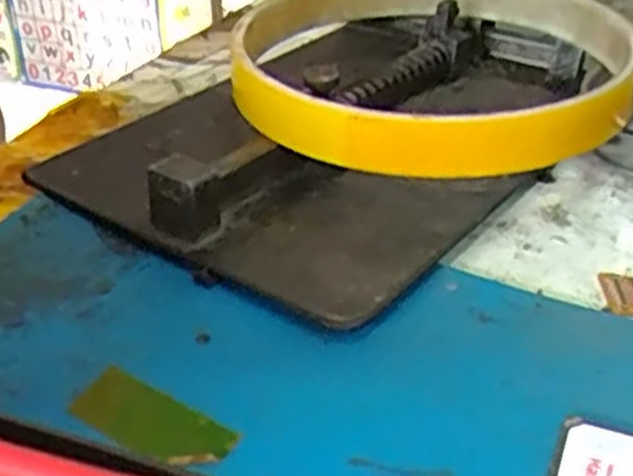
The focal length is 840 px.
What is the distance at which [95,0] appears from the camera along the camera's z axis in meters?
1.64

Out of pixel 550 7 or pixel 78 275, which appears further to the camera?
pixel 550 7

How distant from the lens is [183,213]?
13.8 centimetres

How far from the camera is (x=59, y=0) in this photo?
5.450ft

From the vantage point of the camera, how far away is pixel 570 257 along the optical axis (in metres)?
0.15

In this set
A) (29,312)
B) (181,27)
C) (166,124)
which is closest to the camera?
(29,312)

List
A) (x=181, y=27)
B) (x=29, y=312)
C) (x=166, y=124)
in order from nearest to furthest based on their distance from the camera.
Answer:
(x=29, y=312), (x=166, y=124), (x=181, y=27)

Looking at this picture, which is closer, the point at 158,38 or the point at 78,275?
the point at 78,275

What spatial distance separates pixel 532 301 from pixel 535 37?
8.9 cm

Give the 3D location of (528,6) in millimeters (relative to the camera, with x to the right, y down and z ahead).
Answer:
(49, -53, 197)

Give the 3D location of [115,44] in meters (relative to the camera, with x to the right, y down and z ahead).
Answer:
(-0.405, -0.389, 1.677)

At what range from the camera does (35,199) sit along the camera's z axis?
0.15 metres

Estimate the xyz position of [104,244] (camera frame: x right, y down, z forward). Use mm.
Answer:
(-37, 1, 146)

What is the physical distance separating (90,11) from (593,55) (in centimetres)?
160.3

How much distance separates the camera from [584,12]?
19.0 cm

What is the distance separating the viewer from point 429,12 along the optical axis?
20.6 cm

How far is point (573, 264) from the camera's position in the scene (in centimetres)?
14.9

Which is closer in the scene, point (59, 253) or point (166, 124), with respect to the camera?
point (59, 253)

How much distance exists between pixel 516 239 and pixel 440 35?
0.243 feet

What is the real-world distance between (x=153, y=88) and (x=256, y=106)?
0.06 meters

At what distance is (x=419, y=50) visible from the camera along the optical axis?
0.699 ft

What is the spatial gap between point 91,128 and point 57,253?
5.1 centimetres

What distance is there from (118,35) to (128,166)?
1.59 meters
